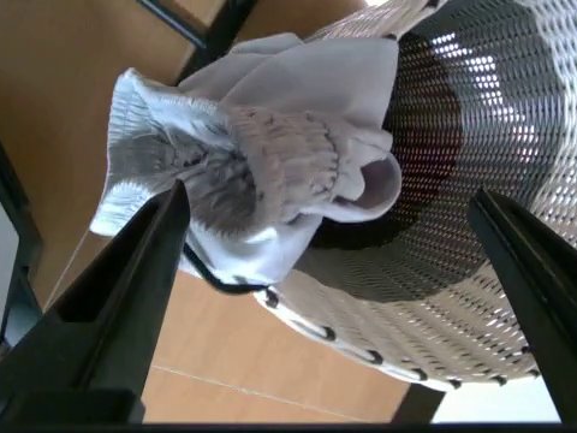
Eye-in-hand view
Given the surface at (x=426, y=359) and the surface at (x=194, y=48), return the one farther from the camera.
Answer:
Checking the surface at (x=426, y=359) against the surface at (x=194, y=48), the farther from the camera turns out to be the surface at (x=194, y=48).
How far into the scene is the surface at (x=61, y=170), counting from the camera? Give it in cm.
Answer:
The surface at (x=61, y=170) lies at roughly 54.9 centimetres from the camera.
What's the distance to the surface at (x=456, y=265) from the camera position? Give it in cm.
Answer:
In this image, the depth of the surface at (x=456, y=265) is roughly 49.7 centimetres.
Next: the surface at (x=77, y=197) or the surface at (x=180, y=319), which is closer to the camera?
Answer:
Looking at the surface at (x=77, y=197) and the surface at (x=180, y=319), what sits nearer the lens is the surface at (x=77, y=197).
